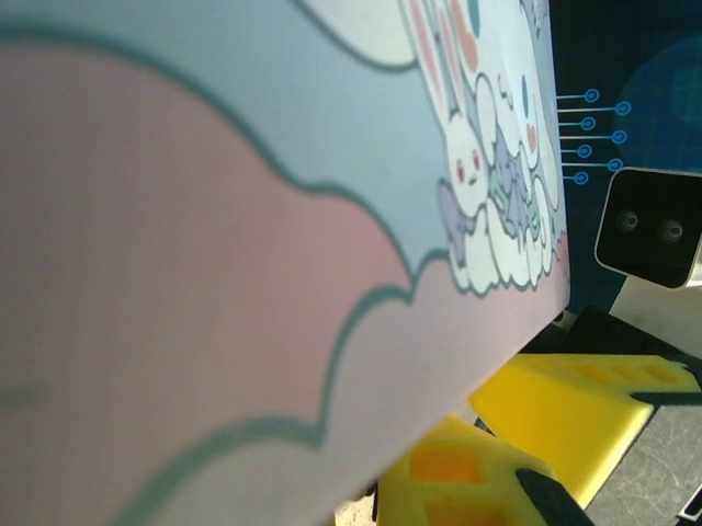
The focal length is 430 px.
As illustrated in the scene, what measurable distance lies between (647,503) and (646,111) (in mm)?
601

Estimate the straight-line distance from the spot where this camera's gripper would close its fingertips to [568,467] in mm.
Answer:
55

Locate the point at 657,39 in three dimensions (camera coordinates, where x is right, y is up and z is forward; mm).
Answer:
(390, 283, 538)

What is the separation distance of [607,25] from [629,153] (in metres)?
0.173

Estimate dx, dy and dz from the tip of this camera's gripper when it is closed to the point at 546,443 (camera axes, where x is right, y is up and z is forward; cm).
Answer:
(4.7, -1.1, 1.2)

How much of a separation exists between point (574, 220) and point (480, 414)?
58.0cm

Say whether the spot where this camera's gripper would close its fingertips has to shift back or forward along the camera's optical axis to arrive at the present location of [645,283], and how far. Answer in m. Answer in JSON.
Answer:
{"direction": "forward", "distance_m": 0.086}

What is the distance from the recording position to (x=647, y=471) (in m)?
0.103

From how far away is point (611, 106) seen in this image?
57.0 centimetres

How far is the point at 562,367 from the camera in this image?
11.1 cm

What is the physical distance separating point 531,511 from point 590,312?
14.5 cm

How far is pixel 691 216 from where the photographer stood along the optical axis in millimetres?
152

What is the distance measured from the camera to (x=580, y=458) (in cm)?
10.2

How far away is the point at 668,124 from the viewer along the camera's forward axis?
541mm

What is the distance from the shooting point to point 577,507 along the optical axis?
0.176 ft

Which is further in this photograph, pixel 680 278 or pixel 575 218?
pixel 575 218

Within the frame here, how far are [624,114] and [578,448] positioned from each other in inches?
23.89

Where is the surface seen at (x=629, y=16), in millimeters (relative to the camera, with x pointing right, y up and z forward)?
(362, 320, 550)

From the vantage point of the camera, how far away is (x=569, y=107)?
1.952 ft

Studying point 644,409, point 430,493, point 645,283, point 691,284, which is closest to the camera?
point 430,493

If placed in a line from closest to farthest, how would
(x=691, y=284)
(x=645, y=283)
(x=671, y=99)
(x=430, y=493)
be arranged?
(x=430, y=493) → (x=691, y=284) → (x=645, y=283) → (x=671, y=99)

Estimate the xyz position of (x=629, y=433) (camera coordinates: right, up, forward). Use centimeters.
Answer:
(6.4, -3.9, 9.7)

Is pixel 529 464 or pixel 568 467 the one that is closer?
pixel 529 464

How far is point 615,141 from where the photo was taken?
0.572 meters

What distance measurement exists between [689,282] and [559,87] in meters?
0.543
